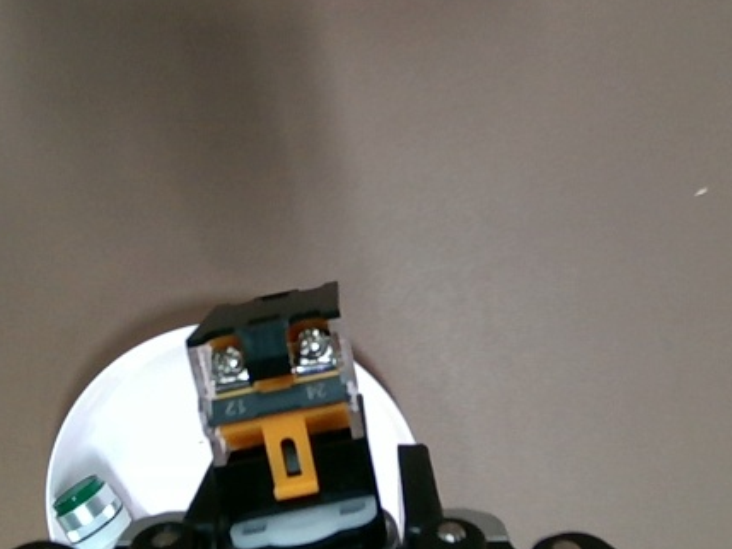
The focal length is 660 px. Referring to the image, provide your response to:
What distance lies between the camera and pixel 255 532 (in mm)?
127

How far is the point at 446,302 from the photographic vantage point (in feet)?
1.110

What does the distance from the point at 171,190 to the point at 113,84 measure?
58 millimetres

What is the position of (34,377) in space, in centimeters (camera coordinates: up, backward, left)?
(-5.2, -33.3, 16.6)

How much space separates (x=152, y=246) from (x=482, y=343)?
17.3 cm

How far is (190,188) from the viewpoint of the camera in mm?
323

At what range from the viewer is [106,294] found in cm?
32.8

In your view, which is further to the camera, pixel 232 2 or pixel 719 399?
pixel 719 399

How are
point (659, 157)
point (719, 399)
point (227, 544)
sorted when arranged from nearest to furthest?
point (227, 544) → point (659, 157) → point (719, 399)

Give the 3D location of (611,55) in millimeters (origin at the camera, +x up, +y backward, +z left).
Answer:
(110, -323, -123)

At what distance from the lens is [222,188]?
32.4 centimetres

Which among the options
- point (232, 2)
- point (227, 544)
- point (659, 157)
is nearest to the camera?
point (227, 544)

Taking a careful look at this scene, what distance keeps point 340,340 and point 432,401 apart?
22.1 centimetres

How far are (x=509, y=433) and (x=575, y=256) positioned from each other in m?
0.099

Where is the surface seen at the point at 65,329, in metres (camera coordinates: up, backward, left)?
(-0.027, -0.330, 0.150)

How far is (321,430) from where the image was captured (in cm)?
13.2

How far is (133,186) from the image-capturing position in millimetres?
321

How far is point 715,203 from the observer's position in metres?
0.337

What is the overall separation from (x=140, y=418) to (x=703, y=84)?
330 mm

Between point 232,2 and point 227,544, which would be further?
point 232,2

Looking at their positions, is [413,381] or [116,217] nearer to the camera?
[116,217]

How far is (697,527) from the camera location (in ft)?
1.195
